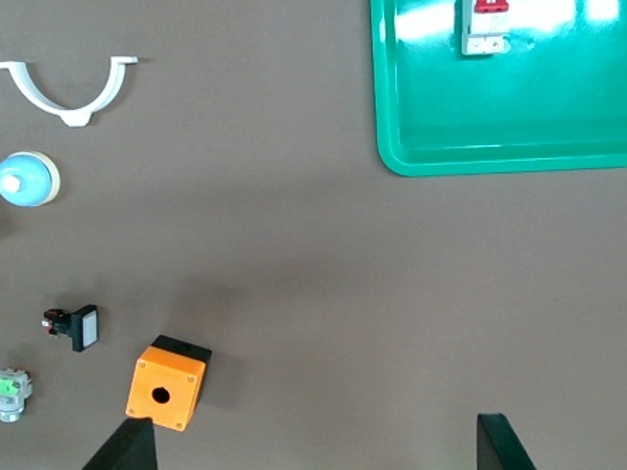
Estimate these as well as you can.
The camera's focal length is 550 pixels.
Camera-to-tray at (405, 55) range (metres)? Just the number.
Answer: 0.574
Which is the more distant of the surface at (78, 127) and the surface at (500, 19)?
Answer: surface at (78, 127)
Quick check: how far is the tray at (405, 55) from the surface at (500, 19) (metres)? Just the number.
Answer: 0.111
